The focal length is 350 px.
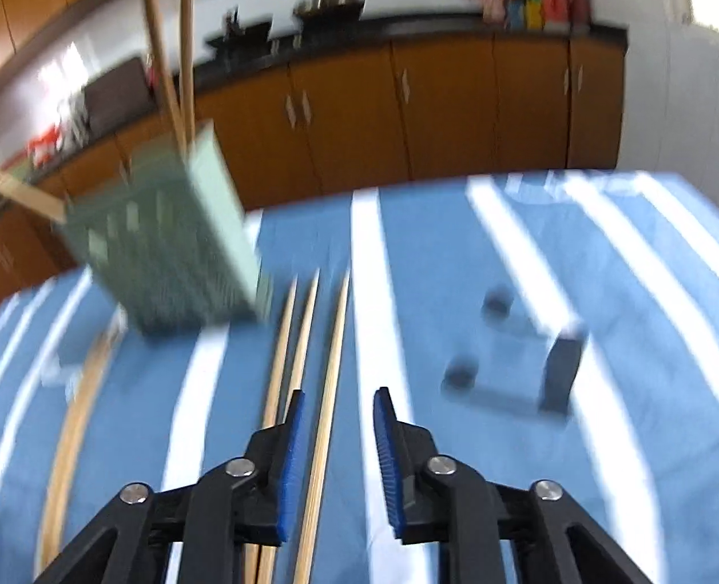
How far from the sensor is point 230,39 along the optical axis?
109.1 centimetres

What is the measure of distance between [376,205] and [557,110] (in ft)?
4.692

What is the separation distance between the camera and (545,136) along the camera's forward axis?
134.4 cm

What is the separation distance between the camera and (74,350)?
29.7 cm

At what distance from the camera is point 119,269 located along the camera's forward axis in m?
0.222

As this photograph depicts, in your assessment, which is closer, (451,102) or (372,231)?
(372,231)

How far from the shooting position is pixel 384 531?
15.1 cm

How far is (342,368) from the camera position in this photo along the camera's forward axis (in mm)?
234

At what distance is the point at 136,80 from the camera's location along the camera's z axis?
1.354 meters

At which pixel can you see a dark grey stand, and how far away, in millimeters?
(560, 369), 202 millimeters

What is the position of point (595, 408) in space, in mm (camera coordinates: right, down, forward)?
(149, 69, 176)

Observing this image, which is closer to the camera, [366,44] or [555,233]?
[555,233]

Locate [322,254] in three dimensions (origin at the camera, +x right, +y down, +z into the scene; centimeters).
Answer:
(-3.4, -3.5, 33.0)

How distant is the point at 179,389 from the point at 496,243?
0.975 ft

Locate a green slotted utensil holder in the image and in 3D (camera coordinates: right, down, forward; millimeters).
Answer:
[170,259], at (-132, -24, 222)

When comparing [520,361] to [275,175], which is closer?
[520,361]

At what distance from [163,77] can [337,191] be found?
1.381 metres

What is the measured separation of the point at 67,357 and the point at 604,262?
560 mm

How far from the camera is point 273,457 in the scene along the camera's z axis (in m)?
0.081
